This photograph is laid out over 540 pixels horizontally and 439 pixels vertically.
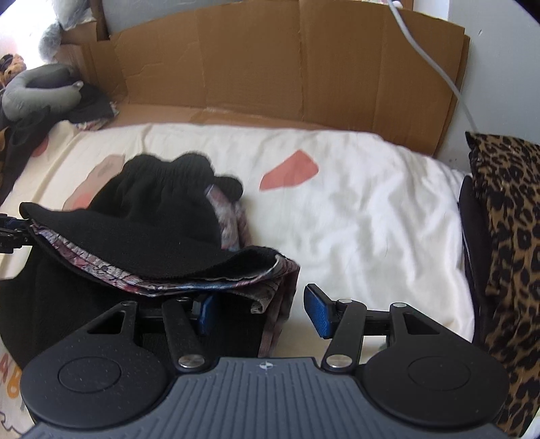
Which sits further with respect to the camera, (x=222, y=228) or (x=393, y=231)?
(x=393, y=231)

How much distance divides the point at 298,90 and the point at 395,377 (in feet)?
1.307

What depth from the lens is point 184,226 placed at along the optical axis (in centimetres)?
19.6

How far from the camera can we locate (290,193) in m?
0.274

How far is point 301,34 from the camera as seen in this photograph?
0.912 ft

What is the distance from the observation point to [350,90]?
31.3cm

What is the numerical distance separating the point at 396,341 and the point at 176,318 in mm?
72

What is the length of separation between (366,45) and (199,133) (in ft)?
0.922

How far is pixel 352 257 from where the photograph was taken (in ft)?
0.711

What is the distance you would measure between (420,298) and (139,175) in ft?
0.973

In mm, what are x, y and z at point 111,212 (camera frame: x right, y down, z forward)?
(-161, -17, 221)

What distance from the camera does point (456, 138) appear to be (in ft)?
0.904

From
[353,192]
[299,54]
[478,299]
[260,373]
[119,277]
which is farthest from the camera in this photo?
[299,54]

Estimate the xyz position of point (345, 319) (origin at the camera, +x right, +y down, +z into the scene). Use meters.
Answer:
(0.026, 0.031, 0.081)

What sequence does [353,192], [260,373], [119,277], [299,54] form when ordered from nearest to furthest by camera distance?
[260,373] → [119,277] → [353,192] → [299,54]

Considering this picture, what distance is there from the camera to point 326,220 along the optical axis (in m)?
0.247

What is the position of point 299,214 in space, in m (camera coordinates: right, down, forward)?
(0.031, -0.016, 0.255)

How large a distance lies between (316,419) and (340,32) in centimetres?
37.8

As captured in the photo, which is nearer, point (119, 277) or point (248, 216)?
point (119, 277)

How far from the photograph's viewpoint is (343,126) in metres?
0.364

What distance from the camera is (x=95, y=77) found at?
0.500 meters

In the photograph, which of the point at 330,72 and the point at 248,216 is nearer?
the point at 248,216

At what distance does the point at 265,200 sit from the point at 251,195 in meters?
0.017
